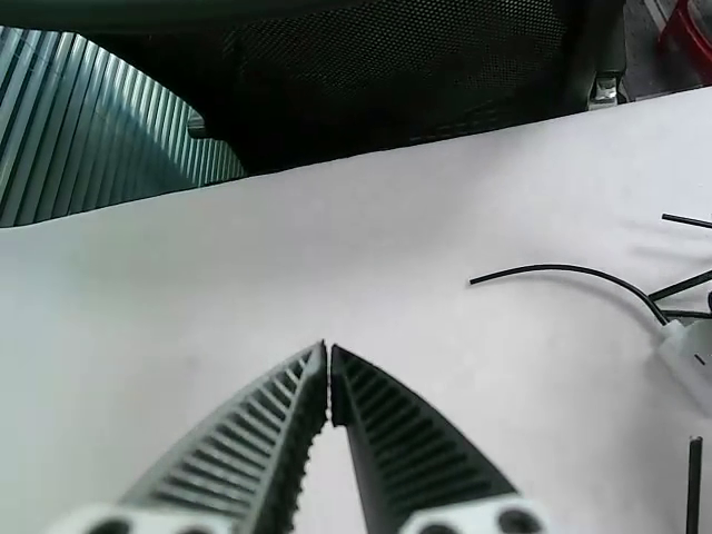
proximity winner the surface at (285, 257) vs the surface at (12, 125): The surface at (285, 257).
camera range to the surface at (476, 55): 389 millimetres.
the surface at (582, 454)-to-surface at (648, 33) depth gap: 924 millimetres.
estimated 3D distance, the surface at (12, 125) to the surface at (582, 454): 761 millimetres.
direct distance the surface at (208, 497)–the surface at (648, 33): 1469 millimetres.
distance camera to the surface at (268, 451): 90 millimetres.
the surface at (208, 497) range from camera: 79 millimetres.
